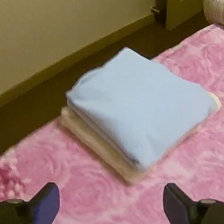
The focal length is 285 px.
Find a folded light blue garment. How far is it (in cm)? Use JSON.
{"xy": [138, 114], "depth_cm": 58.7}
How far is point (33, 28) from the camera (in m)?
1.36
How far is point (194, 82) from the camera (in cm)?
76.9
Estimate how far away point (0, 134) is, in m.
1.33
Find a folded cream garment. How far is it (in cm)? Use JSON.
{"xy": [101, 150], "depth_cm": 60.1}
